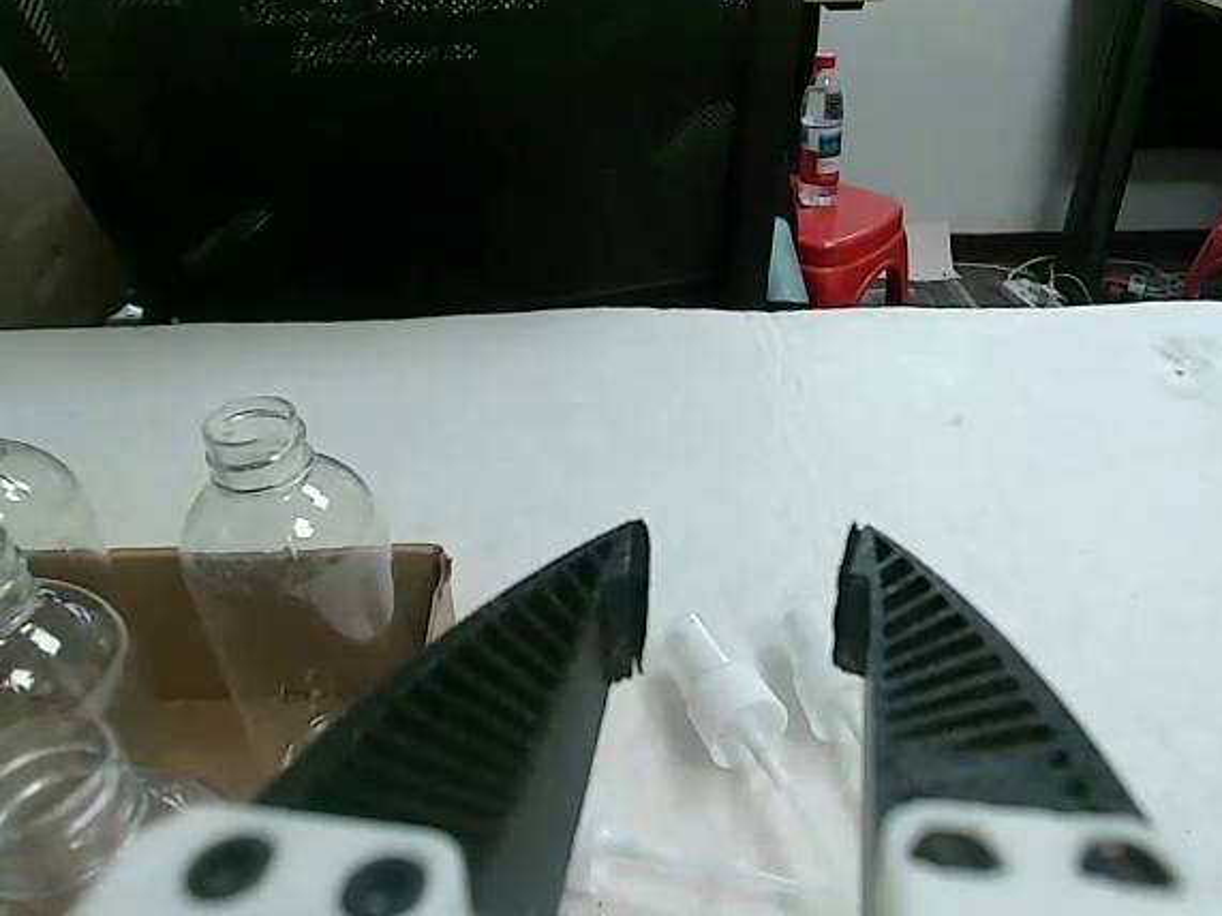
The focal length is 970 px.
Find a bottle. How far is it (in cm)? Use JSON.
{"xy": [820, 123], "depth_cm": 135.0}
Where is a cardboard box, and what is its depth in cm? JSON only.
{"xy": [182, 733], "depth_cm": 26.6}
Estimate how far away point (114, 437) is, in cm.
39.1
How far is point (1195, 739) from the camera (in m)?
0.262
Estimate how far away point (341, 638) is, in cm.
21.2
